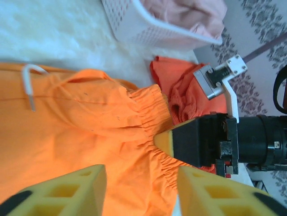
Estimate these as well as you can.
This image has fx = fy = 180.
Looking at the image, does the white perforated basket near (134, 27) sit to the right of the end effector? no
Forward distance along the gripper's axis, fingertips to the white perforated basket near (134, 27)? Approximately 10.7 inches.
